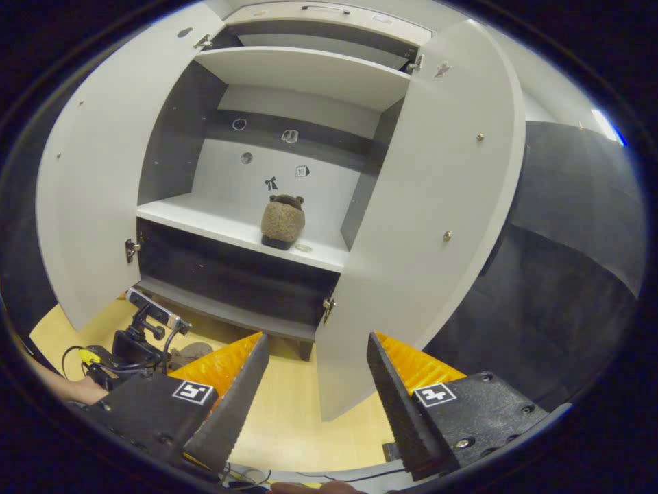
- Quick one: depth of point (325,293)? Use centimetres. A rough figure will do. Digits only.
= 63
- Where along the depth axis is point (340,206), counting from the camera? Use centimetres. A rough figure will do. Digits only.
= 65
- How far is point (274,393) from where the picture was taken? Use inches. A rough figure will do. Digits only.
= 14
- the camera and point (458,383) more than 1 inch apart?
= yes
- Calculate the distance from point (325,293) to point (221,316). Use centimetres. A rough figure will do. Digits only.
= 31
